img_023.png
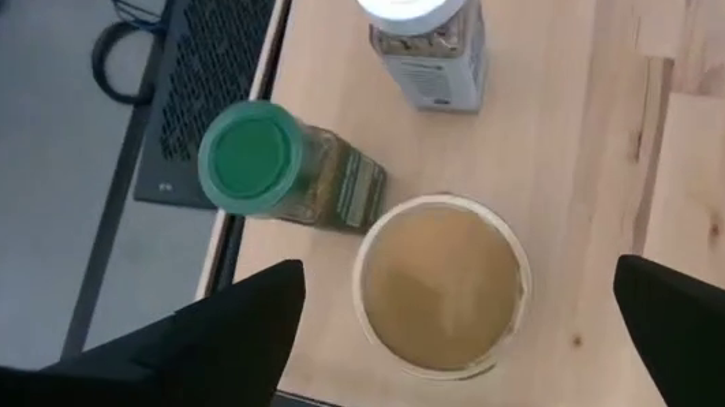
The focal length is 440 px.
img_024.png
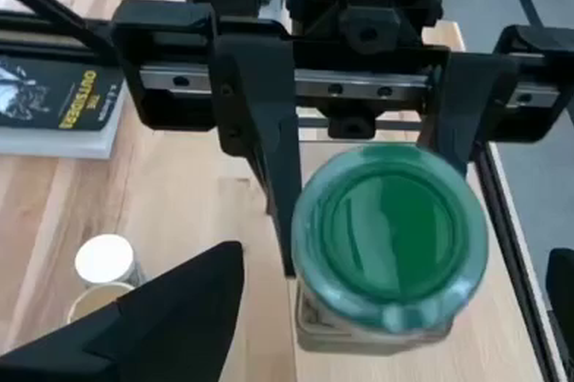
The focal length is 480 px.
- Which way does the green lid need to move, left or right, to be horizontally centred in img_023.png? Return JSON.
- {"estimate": "right"}
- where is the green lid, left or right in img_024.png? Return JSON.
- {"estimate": "right"}
